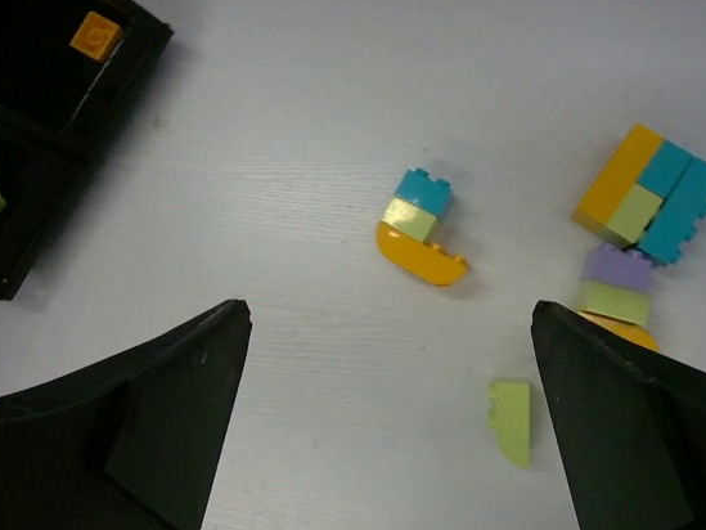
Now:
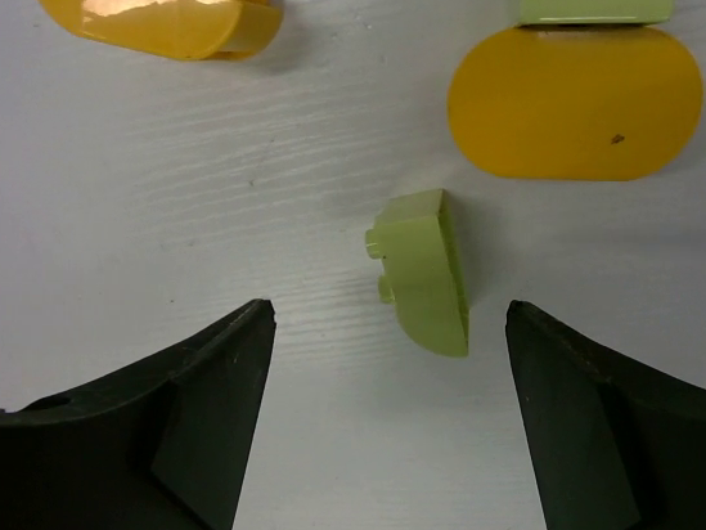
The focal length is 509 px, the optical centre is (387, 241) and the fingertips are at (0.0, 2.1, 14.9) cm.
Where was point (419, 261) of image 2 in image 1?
[515, 407]
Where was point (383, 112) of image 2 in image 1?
[506, 332]
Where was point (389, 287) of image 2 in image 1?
[494, 419]
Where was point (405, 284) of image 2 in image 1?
[504, 418]
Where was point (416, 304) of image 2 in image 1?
[507, 431]
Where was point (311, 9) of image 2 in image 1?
[483, 275]
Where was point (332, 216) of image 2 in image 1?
[463, 377]
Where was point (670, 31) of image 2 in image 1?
[647, 330]
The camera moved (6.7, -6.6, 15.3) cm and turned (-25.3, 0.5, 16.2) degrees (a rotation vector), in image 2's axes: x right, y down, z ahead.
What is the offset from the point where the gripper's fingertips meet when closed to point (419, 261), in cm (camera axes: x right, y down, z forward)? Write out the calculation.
In image 1: (515, 407)
Lens distortion: small
Corrected for the turn = (515, 407) rotated by (25.3, -0.5, -16.2) degrees = (515, 139)
Disparity in y = 139 - 261 = -122 px
Pixels from centre = 139 - 241 = -102 px
Depth = (focal length * move down - pixels from centre * move ahead) / disparity = (509 * (-6.6) - (-102) * 15.3) / (-122) = (-3359.4 - (-1560.6)) / (-122) = -1798.8 / (-122) = 14.7 cm
Right of the camera = (x - centre x) * depth / focal length = (419 - 387) * 14.7 / 509 = 0.9 cm
Down from the camera = (y - centre y) * depth / focal length = (261 - 241) * 14.7 / 509 = 0.6 cm
Offset = (right, down, depth) - fingertips = (0.9, 0.6, 14.7) - (0.0, 2.1, 14.9) = (0.9, -1.5, -0.2) cm
Between the fingers? maybe
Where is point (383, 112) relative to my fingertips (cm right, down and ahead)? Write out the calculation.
In image 1: (506, 332)
Lens distortion: small
Corrected for the turn = (506, 332) rotated by (25.3, -0.5, -16.2) degrees = (494, 68)
Disparity in x = 494 - 383 = 111 px
Pixels from centre = 494 - 387 = 107 px
Depth = (focal length * move right - pixels from centre * move ahead) / disparity = (509 * 6.7 - 107 * 15.3) / 111 = (3410.3 - 1637.1) / 111 = 1773.2 / 111 = 16.0 cm
Right of the camera = (x - centre x) * depth / focal length = (383 - 387) * 16.0 / 509 = -0.1 cm
Down from the camera = (y - centre y) * depth / focal length = (112 - 241) * 16.0 / 509 = -4.1 cm
Offset = (right, down, depth) - fingertips = (-0.1, -4.1, 16.0) - (0.0, 2.1, 14.9) = (-0.1, -6.2, 1.1) cm
Between the fingers? no
